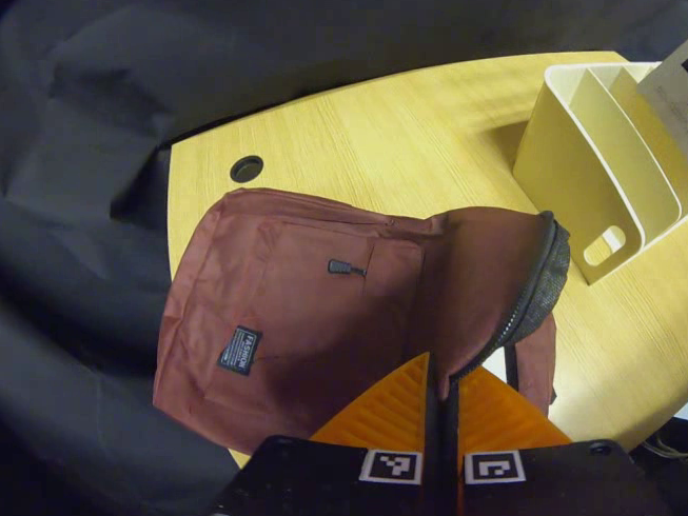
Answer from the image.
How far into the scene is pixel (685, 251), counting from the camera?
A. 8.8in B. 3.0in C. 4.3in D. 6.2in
D
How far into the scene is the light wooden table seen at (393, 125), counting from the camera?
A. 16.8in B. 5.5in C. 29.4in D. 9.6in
D
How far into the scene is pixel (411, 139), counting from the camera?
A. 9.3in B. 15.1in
A
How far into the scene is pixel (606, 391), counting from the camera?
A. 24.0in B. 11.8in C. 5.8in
C
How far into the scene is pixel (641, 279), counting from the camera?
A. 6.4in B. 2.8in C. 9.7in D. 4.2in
A
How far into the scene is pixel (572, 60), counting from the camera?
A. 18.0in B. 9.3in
B
